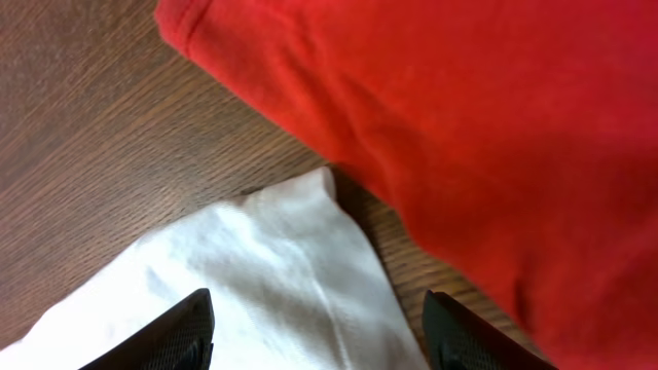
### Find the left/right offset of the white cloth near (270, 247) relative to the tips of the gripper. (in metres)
0.020 m to the left

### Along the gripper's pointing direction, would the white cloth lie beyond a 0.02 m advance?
Yes

